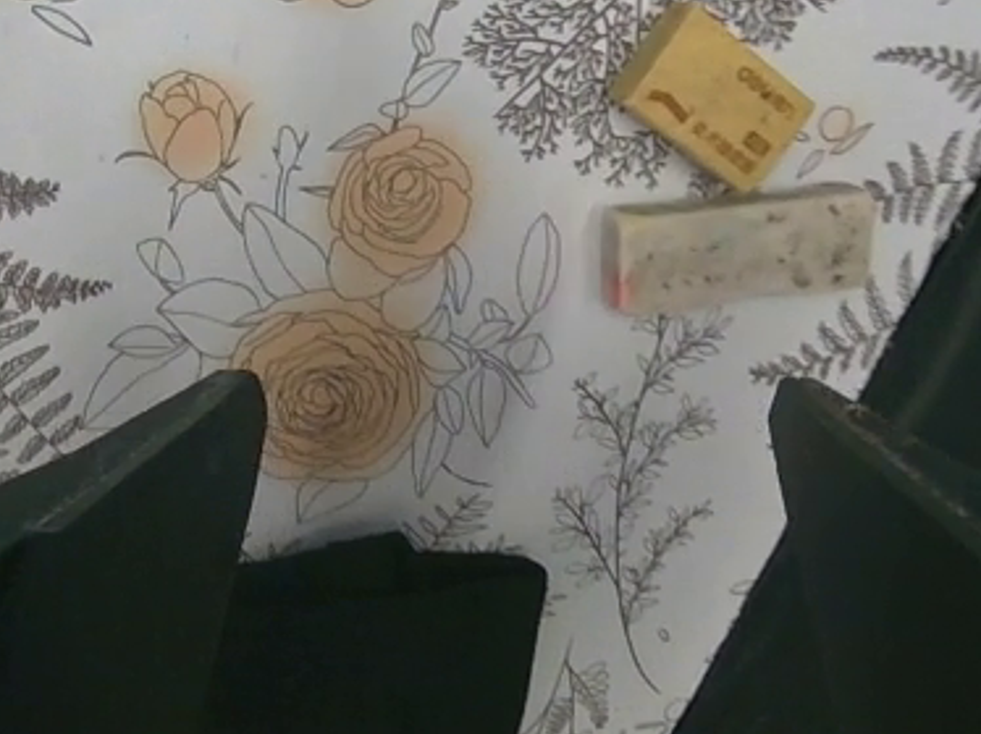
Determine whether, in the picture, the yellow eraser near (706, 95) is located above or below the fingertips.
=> In the picture, the yellow eraser near (706, 95) is above the fingertips.
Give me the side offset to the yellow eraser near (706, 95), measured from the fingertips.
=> The off-center distance of the yellow eraser near (706, 95) from the gripper centerline is 0.034 m to the right.
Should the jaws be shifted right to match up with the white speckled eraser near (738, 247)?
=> yes
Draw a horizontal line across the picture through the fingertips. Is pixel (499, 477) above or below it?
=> Pixel (499, 477) appears below the fingertips in the picture.
